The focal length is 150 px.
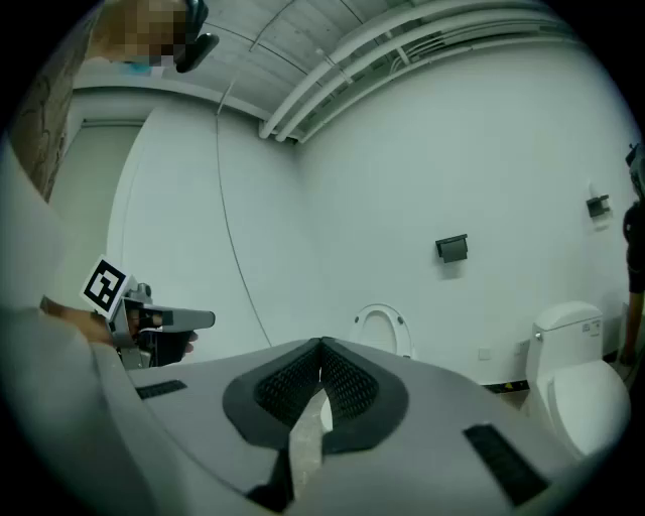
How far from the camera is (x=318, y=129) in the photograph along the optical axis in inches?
55.60

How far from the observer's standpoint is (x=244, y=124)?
1160mm

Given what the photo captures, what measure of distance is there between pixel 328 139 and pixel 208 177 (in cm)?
118.7

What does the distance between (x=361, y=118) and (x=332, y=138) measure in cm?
35.2

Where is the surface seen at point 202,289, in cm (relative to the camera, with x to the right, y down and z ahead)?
(-71.4, 18.7, 74.5)

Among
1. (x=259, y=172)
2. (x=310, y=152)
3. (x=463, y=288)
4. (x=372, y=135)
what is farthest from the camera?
(x=310, y=152)

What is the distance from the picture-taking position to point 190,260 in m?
0.734

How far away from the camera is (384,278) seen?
1067mm

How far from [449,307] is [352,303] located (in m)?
0.742

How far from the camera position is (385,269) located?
105.7 centimetres

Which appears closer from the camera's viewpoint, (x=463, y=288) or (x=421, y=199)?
(x=463, y=288)

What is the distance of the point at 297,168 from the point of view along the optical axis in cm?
158.8

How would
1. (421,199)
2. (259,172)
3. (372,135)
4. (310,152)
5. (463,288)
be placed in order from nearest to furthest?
1. (463,288)
2. (421,199)
3. (372,135)
4. (259,172)
5. (310,152)

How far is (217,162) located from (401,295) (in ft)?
5.653

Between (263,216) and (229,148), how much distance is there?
706 mm

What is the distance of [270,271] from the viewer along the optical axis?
110.4 cm

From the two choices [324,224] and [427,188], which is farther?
[324,224]

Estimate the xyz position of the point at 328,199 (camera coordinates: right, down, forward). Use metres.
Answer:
(0.044, -0.560, 1.386)

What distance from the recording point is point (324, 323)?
1359 millimetres

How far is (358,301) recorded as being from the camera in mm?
1224

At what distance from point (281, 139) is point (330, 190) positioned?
0.805 meters

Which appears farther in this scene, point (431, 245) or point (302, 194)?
point (302, 194)

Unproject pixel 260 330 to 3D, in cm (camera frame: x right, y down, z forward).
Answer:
(-43.0, 49.4, 93.9)
